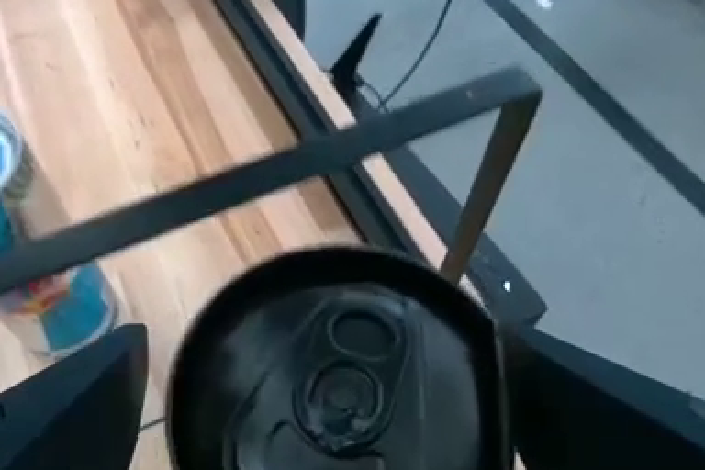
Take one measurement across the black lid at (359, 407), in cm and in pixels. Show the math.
Actual size ≈ 5.5 cm
Endpoints: (169, 407), (502, 407)
Size in pixels = 502 - 169 = 333 px
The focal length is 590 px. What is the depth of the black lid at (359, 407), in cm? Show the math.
Depth = focal length · actual size / size in pixels = 590 · 5.5 / 333 = 9.7 cm
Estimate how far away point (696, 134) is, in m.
1.410
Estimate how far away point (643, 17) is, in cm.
164.5
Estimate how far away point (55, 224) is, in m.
0.239
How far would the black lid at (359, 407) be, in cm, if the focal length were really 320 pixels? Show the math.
Depth = focal length · actual size / size in pixels = 320 · 5.5 / 333 = 5.3 cm
